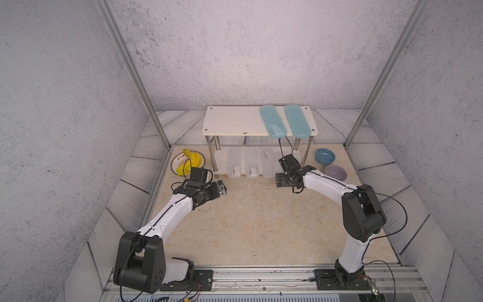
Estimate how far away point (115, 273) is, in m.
0.421
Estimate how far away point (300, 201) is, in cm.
97.7
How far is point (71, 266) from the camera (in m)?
0.594
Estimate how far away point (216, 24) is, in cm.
77.7
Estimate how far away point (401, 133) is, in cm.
83.5
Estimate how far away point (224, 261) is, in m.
0.804
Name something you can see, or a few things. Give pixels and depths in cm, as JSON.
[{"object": "blue ceramic bowl", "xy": [324, 156], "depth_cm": 114.8}, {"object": "aluminium mounting rail", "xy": [301, 283], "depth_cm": 74.4}]
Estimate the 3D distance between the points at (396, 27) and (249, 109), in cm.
68.9
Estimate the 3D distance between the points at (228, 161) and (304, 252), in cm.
57.6
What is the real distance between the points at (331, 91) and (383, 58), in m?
0.244
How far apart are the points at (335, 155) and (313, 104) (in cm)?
33.8
